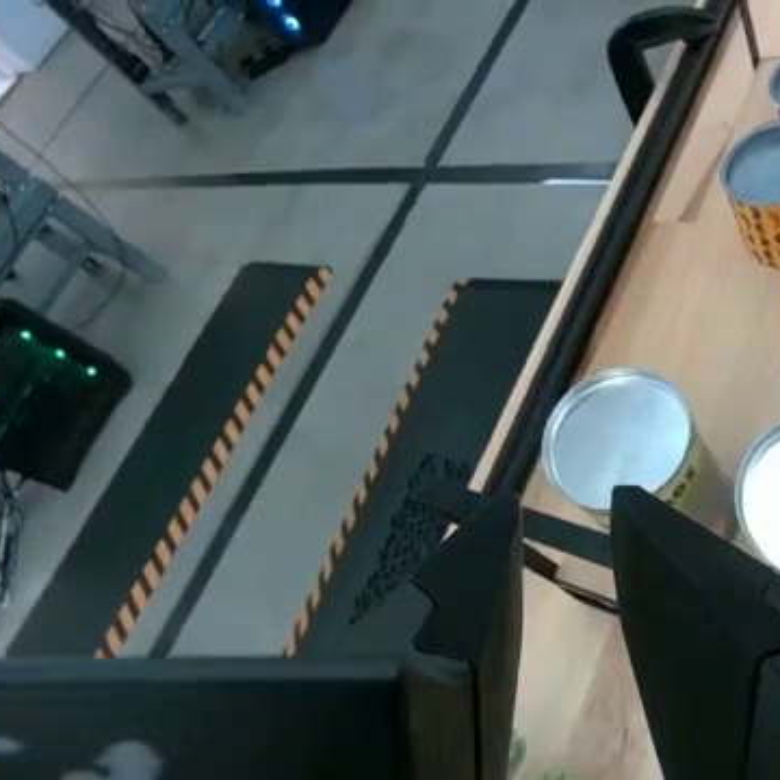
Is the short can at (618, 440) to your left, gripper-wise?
No.
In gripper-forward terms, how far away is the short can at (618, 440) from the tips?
~7.4in.
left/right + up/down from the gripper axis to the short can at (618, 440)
1.6in right; 2.7in down.
